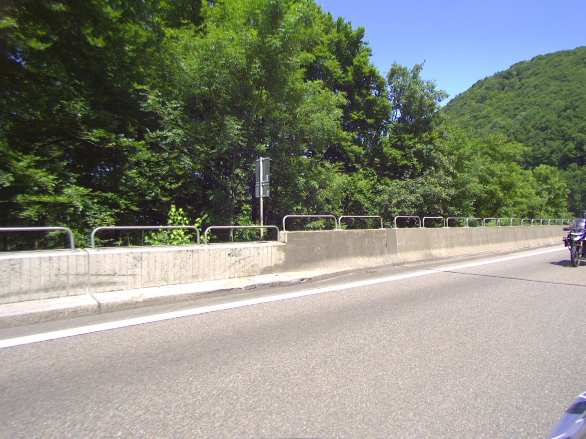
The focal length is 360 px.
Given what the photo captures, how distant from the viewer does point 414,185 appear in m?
22.1

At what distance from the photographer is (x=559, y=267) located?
10.7 m

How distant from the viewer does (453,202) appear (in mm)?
26020

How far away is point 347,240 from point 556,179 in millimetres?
46355

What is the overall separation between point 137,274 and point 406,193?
20.0 meters

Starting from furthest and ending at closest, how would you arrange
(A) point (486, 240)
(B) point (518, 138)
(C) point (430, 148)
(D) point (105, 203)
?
(B) point (518, 138), (C) point (430, 148), (A) point (486, 240), (D) point (105, 203)

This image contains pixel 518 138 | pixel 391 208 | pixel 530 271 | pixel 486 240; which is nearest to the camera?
pixel 530 271

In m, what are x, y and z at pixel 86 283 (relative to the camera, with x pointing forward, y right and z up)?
(6.28, -3.53, -1.05)

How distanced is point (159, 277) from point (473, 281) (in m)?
7.06

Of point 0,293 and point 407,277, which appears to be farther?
point 407,277

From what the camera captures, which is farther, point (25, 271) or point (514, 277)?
point (514, 277)

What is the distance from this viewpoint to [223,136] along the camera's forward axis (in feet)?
41.5

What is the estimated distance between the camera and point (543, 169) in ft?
148

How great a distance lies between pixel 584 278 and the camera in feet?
29.0

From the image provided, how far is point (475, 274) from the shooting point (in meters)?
9.76

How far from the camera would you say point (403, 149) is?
81.4 feet

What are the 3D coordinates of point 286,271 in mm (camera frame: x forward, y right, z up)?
(9020, -166, -1240)

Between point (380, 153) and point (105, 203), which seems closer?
point (105, 203)

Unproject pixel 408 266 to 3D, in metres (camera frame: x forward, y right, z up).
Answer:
(11.35, 3.62, -1.43)

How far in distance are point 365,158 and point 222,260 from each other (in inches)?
951

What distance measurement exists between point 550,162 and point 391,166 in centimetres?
3223

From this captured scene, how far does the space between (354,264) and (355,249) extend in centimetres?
49

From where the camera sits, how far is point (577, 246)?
11.4 m
